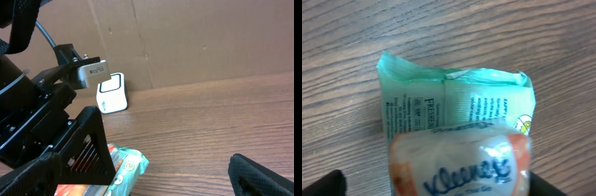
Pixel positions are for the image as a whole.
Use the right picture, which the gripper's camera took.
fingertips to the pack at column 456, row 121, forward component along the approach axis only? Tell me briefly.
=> Approximately 1.1 cm.
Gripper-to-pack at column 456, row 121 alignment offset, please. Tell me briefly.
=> Shift 1.4 cm right and 2.6 cm up.
